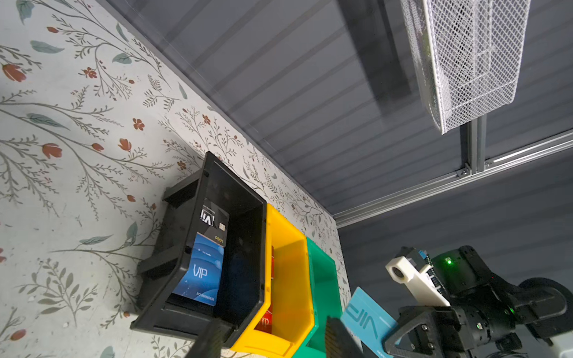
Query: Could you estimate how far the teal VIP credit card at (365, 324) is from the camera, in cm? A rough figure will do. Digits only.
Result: 34
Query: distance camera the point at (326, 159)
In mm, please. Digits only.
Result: 687
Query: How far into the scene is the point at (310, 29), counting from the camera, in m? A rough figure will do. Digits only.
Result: 0.44
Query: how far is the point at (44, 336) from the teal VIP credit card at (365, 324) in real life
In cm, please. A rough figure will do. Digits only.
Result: 34
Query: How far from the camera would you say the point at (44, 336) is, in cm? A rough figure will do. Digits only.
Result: 17
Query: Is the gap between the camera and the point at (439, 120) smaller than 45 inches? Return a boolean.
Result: true
